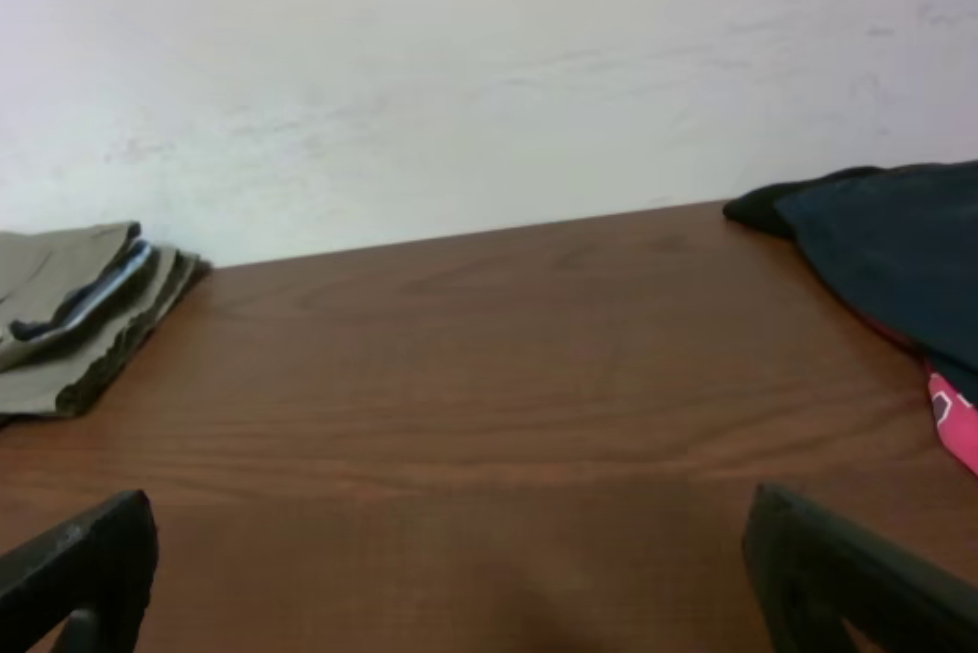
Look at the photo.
Please estimate the fingertips' distance from the navy cloth garment at pixel [917, 237]. Roughly is fine. Answer in a sentence.
The navy cloth garment at pixel [917, 237] lies roughly 17 in from the fingertips.
